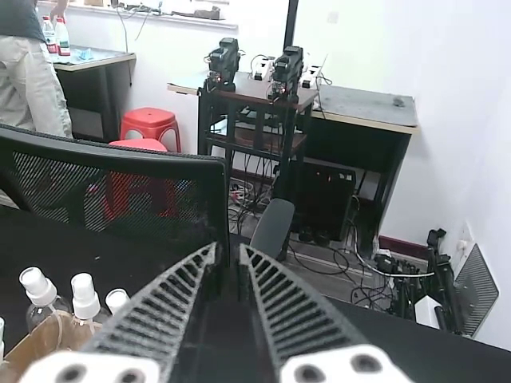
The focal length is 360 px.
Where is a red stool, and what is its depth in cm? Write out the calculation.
Position in the image: (144, 123)
Edge pixels: (123, 119), (179, 133)
Apparent span = √((179 − 123)² + (133 − 119)²) = 58 px
Physical span ≈ 29.1 cm
Depth = focal length × physical span / apparent span = 360 × 29.1 / 58 = 180.6 cm
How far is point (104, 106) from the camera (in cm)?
199.0
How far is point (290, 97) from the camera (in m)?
1.079
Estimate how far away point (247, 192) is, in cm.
185.4
